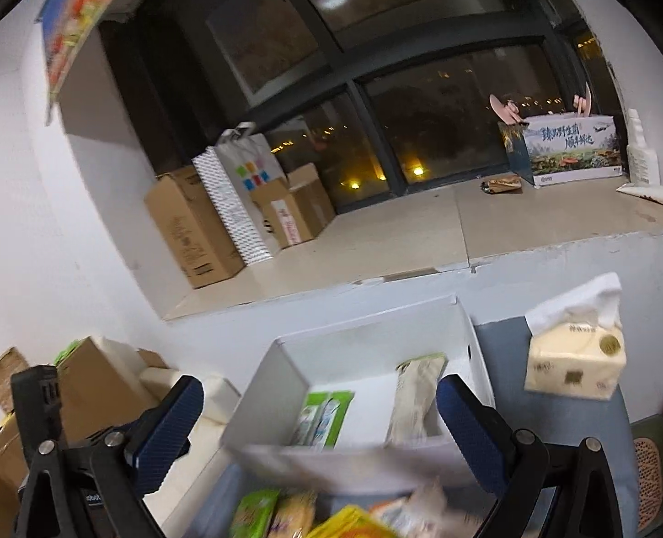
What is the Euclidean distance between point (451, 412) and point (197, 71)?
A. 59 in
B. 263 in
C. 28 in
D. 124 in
A
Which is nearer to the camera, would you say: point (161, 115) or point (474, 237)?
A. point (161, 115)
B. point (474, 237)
B
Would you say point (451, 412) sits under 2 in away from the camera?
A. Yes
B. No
B
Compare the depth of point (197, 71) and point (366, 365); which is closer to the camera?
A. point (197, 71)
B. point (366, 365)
B
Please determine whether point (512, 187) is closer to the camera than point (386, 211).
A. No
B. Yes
B
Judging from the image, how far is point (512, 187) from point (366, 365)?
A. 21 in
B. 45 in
A
